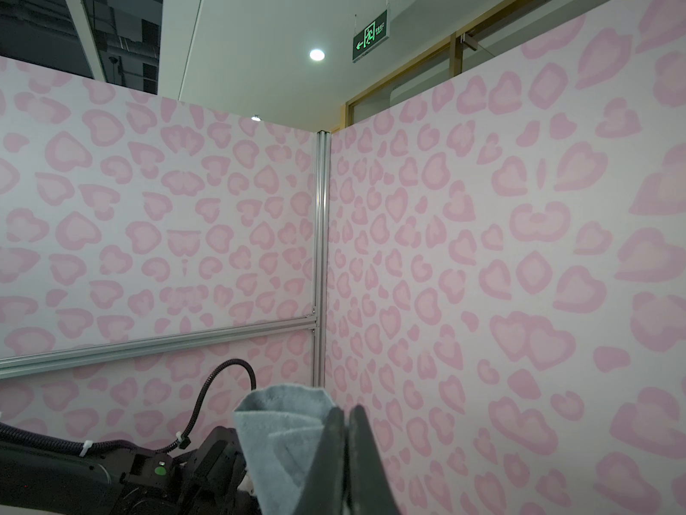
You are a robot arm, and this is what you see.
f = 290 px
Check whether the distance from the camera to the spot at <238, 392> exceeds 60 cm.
yes
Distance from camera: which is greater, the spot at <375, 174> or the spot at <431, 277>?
spot at <375, 174>
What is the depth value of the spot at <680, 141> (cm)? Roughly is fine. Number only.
32
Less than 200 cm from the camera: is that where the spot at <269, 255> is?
yes
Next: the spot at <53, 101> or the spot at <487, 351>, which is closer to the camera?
spot at <487, 351>
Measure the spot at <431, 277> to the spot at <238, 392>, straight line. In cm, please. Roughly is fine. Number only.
62
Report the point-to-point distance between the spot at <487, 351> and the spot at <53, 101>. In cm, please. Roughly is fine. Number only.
95
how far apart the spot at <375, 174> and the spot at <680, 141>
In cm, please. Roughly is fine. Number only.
52
